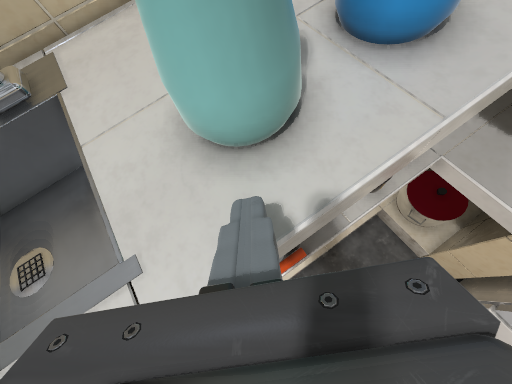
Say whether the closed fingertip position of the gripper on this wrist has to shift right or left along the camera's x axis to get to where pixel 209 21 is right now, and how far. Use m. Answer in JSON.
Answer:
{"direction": "left", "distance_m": 0.024}

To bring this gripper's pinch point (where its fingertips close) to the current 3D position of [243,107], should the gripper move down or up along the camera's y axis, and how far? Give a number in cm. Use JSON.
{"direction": "up", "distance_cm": 8.2}

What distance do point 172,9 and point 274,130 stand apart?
127 millimetres

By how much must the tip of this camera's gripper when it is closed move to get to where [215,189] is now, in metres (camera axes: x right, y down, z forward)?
(-0.037, -0.015, 0.080)

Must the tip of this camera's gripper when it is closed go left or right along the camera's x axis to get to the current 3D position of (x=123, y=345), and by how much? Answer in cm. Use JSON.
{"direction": "left", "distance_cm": 2.8}

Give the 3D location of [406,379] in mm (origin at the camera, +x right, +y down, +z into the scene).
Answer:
(25, 31, 38)

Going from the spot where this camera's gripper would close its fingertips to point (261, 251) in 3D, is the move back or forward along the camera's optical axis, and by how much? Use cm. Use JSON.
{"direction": "back", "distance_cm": 5.7}

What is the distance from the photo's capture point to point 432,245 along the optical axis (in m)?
0.911

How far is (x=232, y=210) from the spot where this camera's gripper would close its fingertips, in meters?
0.019

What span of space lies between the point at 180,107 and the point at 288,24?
0.112m

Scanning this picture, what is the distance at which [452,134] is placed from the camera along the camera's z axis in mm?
618

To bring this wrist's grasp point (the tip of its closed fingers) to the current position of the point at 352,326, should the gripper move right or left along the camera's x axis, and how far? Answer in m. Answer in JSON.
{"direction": "right", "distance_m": 0.024}

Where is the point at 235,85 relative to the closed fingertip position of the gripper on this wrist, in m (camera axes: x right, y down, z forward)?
(-0.011, -0.092, 0.019)

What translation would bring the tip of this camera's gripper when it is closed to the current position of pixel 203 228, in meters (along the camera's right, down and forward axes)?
(-0.046, 0.022, 0.066)

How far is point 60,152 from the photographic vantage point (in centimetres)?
39.4

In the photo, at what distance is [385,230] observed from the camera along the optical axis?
1039 millimetres

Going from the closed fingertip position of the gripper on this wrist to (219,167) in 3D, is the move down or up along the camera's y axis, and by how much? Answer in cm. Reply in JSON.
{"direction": "up", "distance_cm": 3.8}

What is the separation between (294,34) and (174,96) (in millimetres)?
111

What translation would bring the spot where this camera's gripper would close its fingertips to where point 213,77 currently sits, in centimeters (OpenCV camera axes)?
(-2.7, -9.6, 1.3)

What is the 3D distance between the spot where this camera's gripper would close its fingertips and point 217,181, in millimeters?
93
